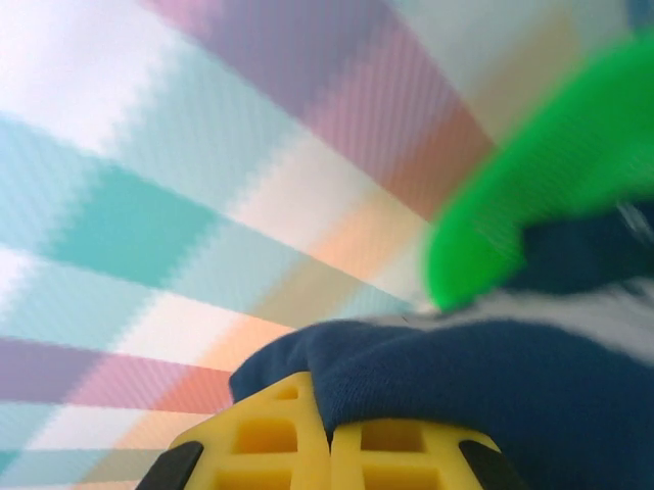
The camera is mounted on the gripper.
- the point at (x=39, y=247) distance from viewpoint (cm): 26.2
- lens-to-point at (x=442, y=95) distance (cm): 29.4
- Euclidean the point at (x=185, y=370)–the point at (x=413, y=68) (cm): 34.9
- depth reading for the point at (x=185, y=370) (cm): 41.1
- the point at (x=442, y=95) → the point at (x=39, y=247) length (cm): 29.9
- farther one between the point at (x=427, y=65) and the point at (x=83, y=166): point at (x=427, y=65)
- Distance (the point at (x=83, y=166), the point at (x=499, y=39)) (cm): 28.7
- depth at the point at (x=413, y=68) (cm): 27.1
